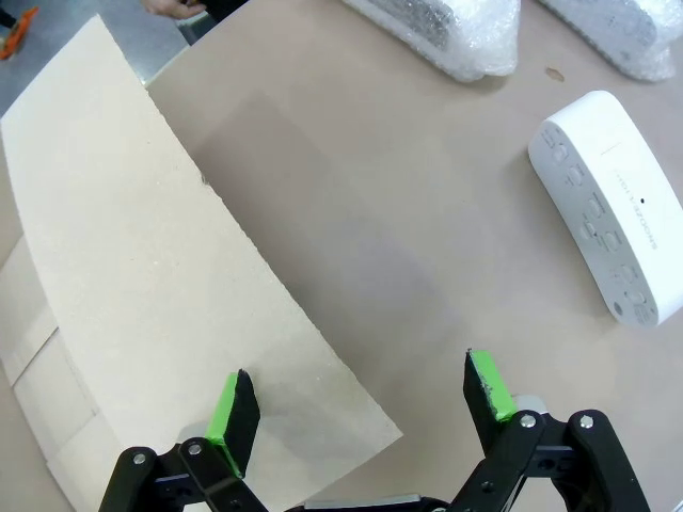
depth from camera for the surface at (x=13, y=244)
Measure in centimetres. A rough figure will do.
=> Around 32 cm
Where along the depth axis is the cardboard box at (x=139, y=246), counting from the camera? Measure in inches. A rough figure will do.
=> Around 6 in
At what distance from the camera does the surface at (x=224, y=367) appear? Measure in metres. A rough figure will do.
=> Around 0.15 m
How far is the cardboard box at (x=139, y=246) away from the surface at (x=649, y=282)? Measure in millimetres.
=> Around 253 mm
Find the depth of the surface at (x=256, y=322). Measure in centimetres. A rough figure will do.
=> Around 14 cm
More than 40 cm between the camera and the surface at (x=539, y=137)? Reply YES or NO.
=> NO
